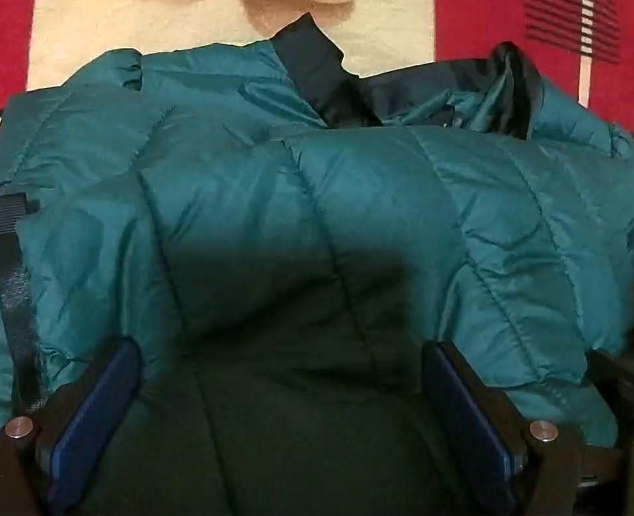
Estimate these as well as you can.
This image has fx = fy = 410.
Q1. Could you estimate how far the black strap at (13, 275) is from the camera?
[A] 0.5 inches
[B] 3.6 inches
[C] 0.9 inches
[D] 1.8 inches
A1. B

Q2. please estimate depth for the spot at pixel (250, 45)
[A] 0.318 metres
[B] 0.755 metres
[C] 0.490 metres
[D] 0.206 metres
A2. D

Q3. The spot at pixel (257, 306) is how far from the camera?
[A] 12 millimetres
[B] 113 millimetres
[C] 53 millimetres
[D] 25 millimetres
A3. B

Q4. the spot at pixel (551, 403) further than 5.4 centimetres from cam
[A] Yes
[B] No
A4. A

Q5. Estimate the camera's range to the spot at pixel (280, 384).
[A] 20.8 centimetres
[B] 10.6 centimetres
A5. B

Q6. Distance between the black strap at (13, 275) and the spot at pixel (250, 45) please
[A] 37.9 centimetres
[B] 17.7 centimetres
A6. B

